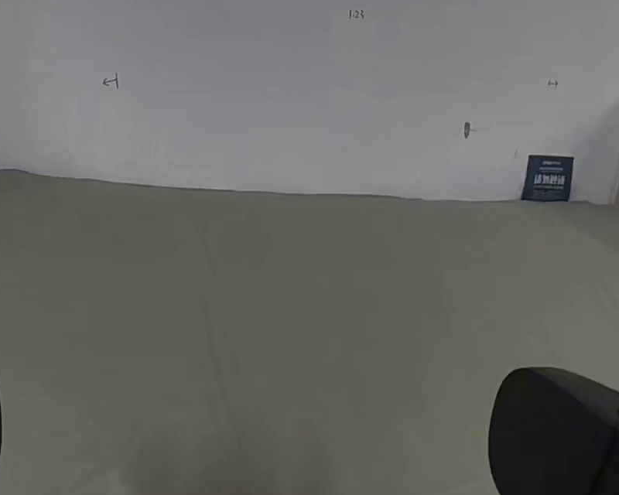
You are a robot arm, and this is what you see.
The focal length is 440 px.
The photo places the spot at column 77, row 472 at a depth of 34.9 cm.
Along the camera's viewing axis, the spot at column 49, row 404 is 41.0 cm out.
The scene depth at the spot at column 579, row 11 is 100.6 cm.
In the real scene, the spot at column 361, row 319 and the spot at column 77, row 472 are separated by 42.0 cm, point to point.
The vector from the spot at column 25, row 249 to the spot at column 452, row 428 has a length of 72.7 cm.
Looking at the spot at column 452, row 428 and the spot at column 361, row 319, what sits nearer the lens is the spot at column 452, row 428.
